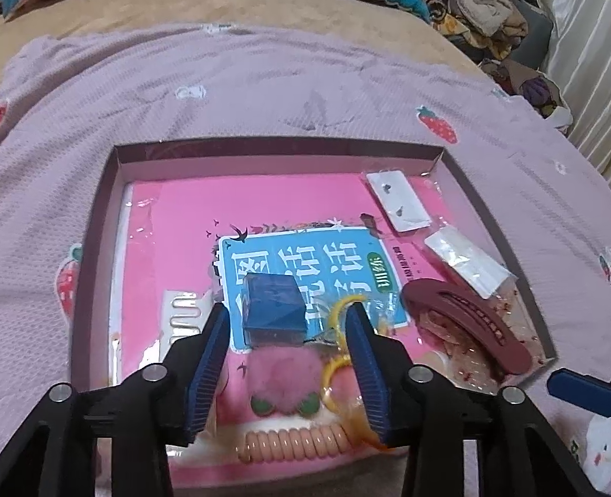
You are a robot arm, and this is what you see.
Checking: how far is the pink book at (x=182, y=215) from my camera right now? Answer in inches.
8.9

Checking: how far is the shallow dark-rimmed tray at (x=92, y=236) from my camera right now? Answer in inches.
6.6

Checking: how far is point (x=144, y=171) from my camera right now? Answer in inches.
9.0

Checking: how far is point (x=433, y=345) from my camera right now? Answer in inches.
8.3

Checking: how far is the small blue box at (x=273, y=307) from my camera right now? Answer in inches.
6.3

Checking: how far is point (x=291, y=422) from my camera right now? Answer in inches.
6.5

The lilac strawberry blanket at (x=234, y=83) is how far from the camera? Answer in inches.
13.2

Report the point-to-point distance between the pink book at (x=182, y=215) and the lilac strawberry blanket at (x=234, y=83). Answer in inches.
7.8

